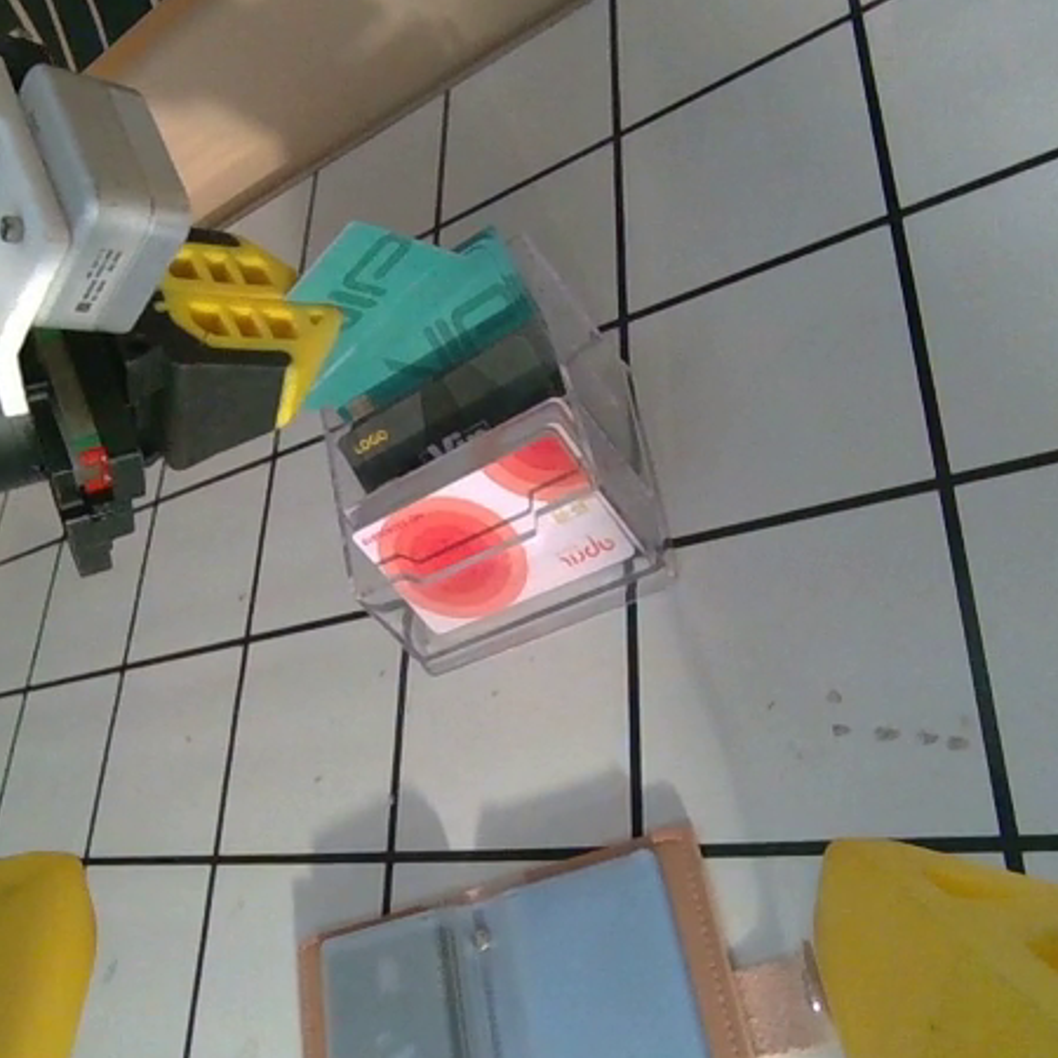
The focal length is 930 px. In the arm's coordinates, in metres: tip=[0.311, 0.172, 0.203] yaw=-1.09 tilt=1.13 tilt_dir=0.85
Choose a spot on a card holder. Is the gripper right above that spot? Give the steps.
Card holder: pixel (523, 1005)
Going straight down, the gripper lands at: (937, 1011)
Error right in the image ≈ -0.114 m
Error up in the image ≈ 0.009 m
Image right, in the arm's axes = (cos(yaw), sin(yaw)) = (cos(-1.09), sin(-1.09)) = (0.462, -0.887)
Image up, in the arm's axes = (-sin(yaw), cos(yaw)) = (0.887, 0.462)
Move = error right × image right + error up × image up = -0.114 × (0.462, -0.887) + 0.009 × (0.887, 0.462) = (-0.045, 0.105) m
New position = tip + move = (0.311, 0.172) + (-0.045, 0.105) = (0.266, 0.277) m
Distance to move = √((-0.045)² + 0.105²) = 0.114 m
Lined up (within 0.02 m)? 0.114 ≥ 0.02, so no
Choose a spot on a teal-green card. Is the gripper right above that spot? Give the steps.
Teal-green card: pixel (393, 276)
Going straight down, the gripper lands at: (937, 1011)
Error right in the image ≈ -0.078 m
Error up in the image ≈ 0.212 m
Image right, in the arm's axes = (cos(yaw), sin(yaw)) = (cos(-1.09), sin(-1.09)) = (0.462, -0.887)
Image up, in the arm's axes = (-sin(yaw), cos(yaw)) = (0.887, 0.462)
Move = error right × image right + error up × image up = -0.078 × (0.462, -0.887) + 0.212 × (0.887, 0.462) = (0.152, 0.167) m
New position = tip + move = (0.311, 0.172) + (0.152, 0.167) = (0.463, 0.339) m
Distance to move = √(0.152² + 0.167²) = 0.226 m
Lined up (within 0.02 m)? 0.226 ≥ 0.02, so no
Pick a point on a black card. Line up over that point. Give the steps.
Black card: pixel (405, 440)
Going straight down, the gripper lands at: (937, 1011)
Error right in the image ≈ -0.115 m
Error up in the image ≈ 0.193 m
Image right, in the arm's axes = (cos(yaw), sin(yaw)) = (cos(-1.09), sin(-1.09)) = (0.462, -0.887)
Image up, in the arm's axes = (-sin(yaw), cos(yaw)) = (0.887, 0.462)
Move = error right × image right + error up × image up = -0.115 × (0.462, -0.887) + 0.193 × (0.887, 0.462) = (0.118, 0.191) m
New position = tip + move = (0.311, 0.172) + (0.118, 0.191) = (0.429, 0.363) m
Distance to move = √(0.118² + 0.191²) = 0.225 m
Lined up before moving (within 0.02 m)? 0.225 ≥ 0.02, so no
